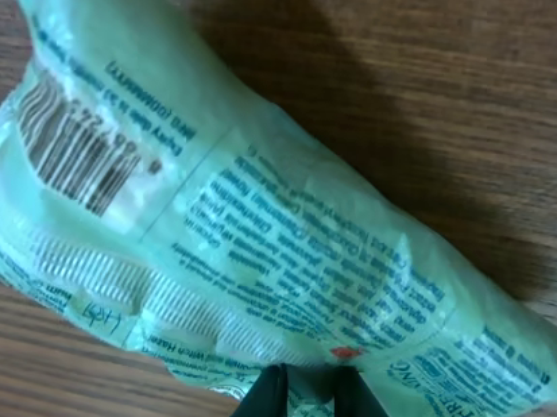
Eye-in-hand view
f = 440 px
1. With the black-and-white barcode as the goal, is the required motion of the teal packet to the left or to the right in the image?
left
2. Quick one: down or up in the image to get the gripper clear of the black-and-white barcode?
down
